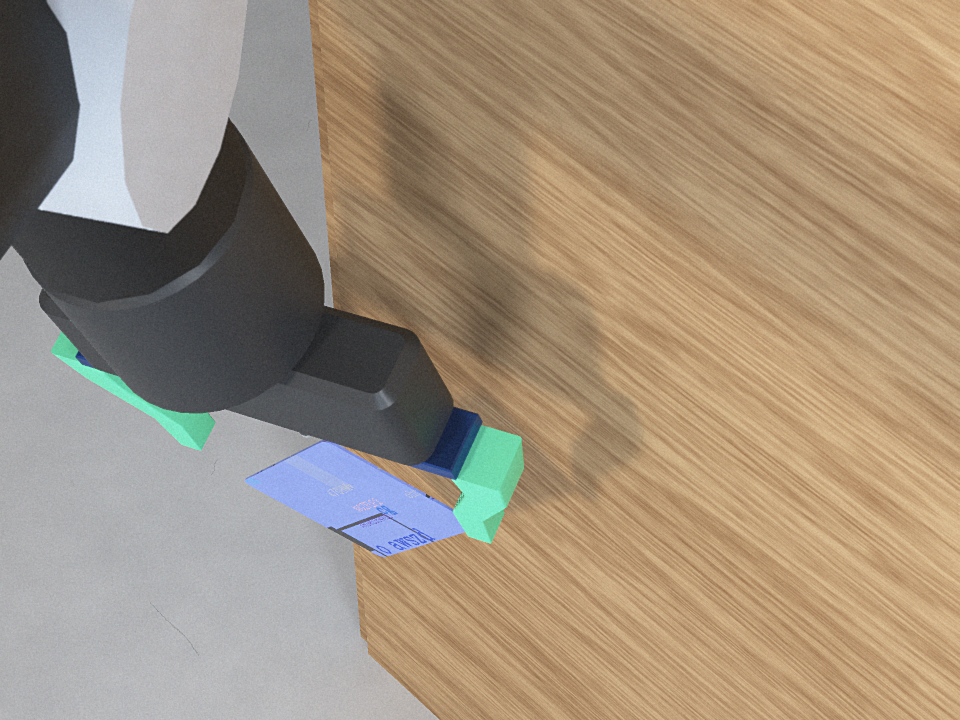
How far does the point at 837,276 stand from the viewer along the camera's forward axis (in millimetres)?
506

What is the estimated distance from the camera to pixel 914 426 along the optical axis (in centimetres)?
51.6

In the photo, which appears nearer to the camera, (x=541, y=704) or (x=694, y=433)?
(x=694, y=433)

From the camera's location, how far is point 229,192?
0.490 m

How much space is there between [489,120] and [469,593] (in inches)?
9.78

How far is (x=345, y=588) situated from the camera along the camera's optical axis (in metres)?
0.920

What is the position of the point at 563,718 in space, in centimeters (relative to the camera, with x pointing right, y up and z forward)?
(3.1, -13.2, 78.0)

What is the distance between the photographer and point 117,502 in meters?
0.949

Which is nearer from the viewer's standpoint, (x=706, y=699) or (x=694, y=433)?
(x=694, y=433)

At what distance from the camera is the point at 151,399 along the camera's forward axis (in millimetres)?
541

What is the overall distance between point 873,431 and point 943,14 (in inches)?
5.26

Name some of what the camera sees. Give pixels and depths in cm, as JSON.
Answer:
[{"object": "card", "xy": [356, 499], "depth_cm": 65.7}]

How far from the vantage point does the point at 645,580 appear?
66.9 cm

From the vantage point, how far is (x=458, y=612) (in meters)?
0.799

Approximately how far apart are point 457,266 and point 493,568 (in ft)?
0.485

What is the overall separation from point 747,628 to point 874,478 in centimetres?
10.9

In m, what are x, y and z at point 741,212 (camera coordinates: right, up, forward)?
(0.064, 0.036, 0.520)

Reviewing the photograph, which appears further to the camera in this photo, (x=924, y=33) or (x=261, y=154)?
(x=261, y=154)
